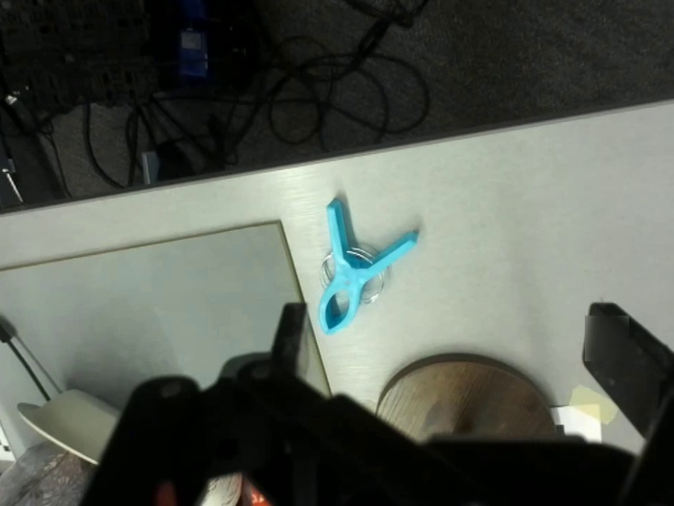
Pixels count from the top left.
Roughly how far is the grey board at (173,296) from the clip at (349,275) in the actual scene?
Around 18.7 cm
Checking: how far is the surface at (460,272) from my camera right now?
Around 44.6 cm
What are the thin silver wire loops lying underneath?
The blue clamp
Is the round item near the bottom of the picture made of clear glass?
No, the round item looks like brown wood.
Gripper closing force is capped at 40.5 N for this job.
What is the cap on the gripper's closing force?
The closing force is capped at 40.5 N.
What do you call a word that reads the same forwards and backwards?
A palindrome
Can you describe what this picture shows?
A pale table seen from above holds a blue clamp on wire loops, a grey panel and a round wooden piece, with dark gripper parts in front and tangled black cables beyond the table edge.
